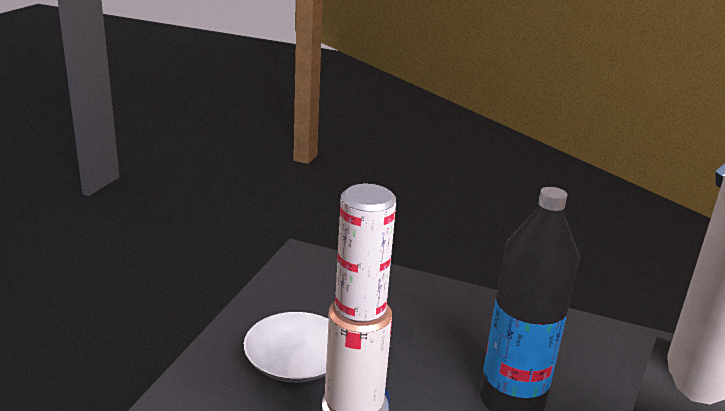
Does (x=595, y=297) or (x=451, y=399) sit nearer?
(x=451, y=399)

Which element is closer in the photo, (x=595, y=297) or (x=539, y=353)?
(x=539, y=353)

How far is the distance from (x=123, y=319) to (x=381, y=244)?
6.484 feet

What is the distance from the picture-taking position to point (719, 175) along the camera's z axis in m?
1.05

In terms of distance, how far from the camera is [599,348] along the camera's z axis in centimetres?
110.3

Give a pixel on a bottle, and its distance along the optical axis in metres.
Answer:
(530, 311), 0.877 metres

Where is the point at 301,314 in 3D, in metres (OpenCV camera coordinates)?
(-0.090, 0.161, 1.075)

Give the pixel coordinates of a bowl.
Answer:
[289, 346]

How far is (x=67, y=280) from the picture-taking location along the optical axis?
2635 millimetres

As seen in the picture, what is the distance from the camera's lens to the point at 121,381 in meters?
2.19

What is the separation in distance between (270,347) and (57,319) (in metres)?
1.66

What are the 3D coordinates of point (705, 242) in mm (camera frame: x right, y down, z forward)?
(297, 32, 641)

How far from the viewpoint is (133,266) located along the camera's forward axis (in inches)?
108.02

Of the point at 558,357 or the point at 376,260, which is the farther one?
the point at 558,357

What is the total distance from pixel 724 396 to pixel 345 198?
400mm

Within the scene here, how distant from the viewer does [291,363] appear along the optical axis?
1020 mm

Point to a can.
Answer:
(356, 363)

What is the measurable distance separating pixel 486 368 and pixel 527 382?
0.194 feet

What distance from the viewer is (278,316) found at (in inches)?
42.03

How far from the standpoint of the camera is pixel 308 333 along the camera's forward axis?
106.9 centimetres
